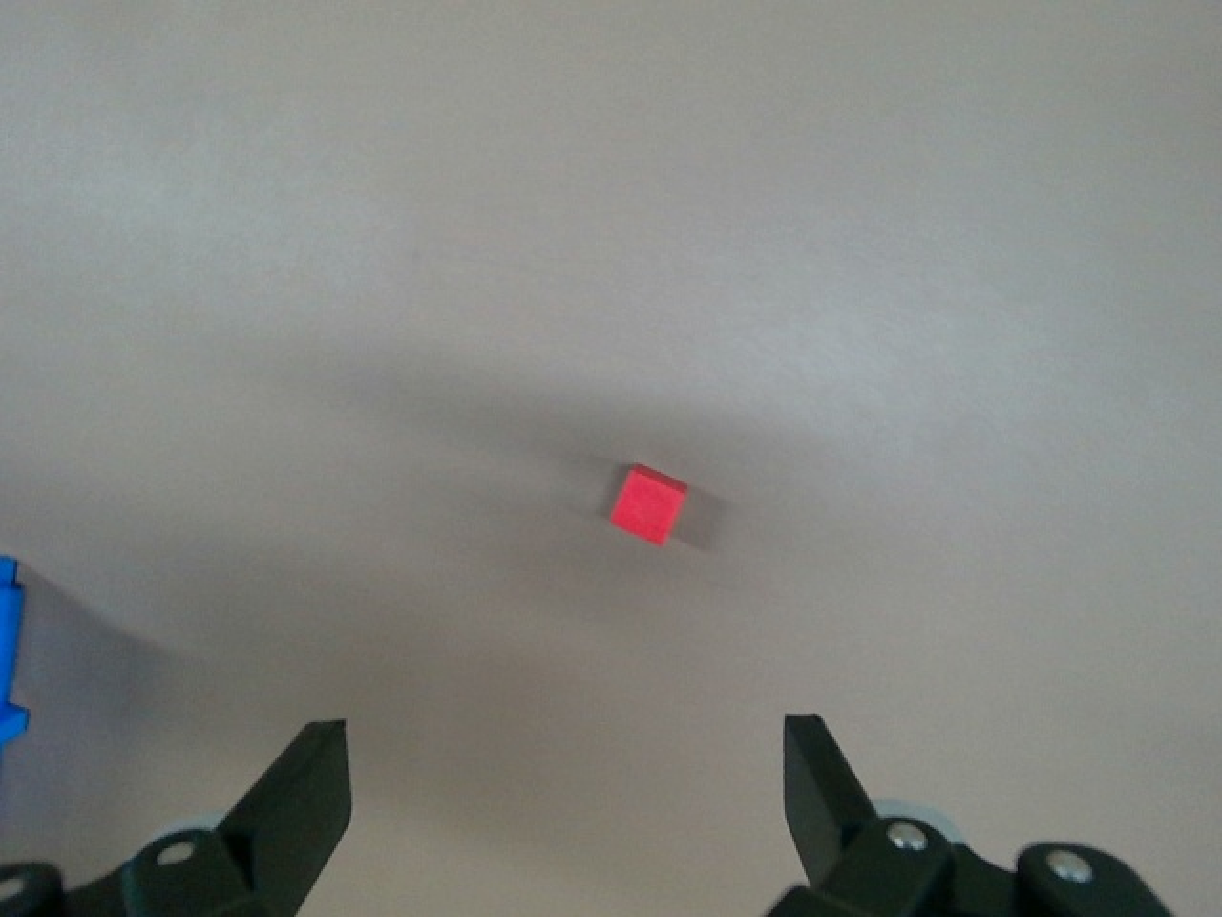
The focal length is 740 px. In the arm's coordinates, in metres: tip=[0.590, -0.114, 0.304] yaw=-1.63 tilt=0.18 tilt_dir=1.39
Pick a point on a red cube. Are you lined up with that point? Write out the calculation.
Red cube: at (652, 497)
Where the gripper would land: (676, 516)
Offset right in the picture ≈ -0.015 m
Offset up in the picture ≈ 0.011 m
Picture right, in the arm's axes = (cos(yaw), sin(yaw)) = (cos(-1.63), sin(-1.63)) = (-0.059, -0.998)
Picture up, in the arm's axes = (-sin(yaw), cos(yaw)) = (0.998, -0.059)
Move = offset right · picture right + offset up · picture up = -0.015 · (-0.059, -0.998) + 0.011 · (0.998, -0.059) = (0.012, 0.014) m
New position = tip + move = (0.590, -0.114) + (0.012, 0.014) = (0.602, -0.100) m
Length of the move = √(0.012² + 0.014²) = 0.018 m
Lined up (within 0.02 m)? 0.018 < 0.02, so yes
